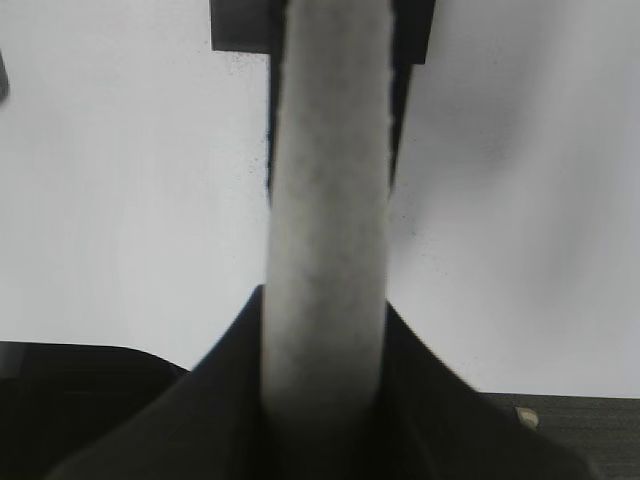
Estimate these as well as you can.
Q1. Tell me the distance from the viewpoint to the spot at pixel (x=327, y=426).
A1. Estimated at 3.1 inches.

Q2. How far is the spot at pixel (x=559, y=154) to the spot at pixel (x=167, y=290)?
A2. Approximately 7.7 inches.

Q3. Report the depth value at the spot at pixel (x=167, y=290).
A3. Around 9.8 inches.

Q4. Looking at this photo, is the spot at pixel (x=261, y=405) farther from the camera than the spot at pixel (x=559, y=154)? Write 1 for yes and 0 for no.
A4. 0

Q5. camera to the spot at pixel (x=361, y=443) distance pls
A5. I'd say 3.2 inches.

Q6. Give me the depth of the spot at pixel (x=61, y=325).
A6. The spot at pixel (x=61, y=325) sits about 10.3 inches away.

Q7. What is the depth value of the spot at pixel (x=37, y=264)?
A7. 9.4 inches or so.

